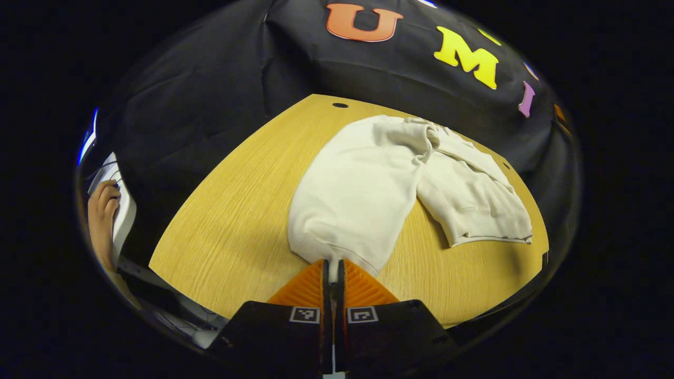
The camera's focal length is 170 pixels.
- the spot at (353, 252) compared to the spot at (290, 200), nearer: the spot at (353, 252)
- greater camera distance (the spot at (234, 80), the spot at (357, 202)): the spot at (234, 80)
- the spot at (370, 94) vs the spot at (237, 223) depth delta: 0.404m
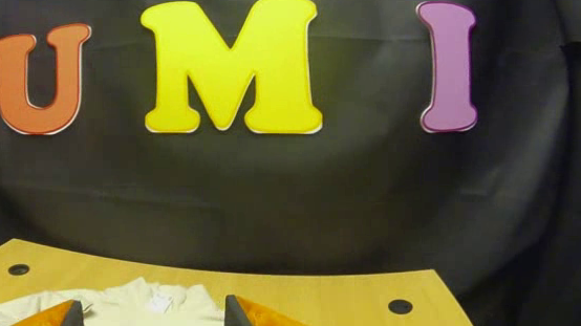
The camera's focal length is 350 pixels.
- the spot at (170, 260) compared to the spot at (89, 316), nearer: the spot at (89, 316)
- greater camera distance (the spot at (90, 253), the spot at (413, 308)): the spot at (90, 253)
- the spot at (34, 80) vs the spot at (265, 324) depth delta: 0.488m
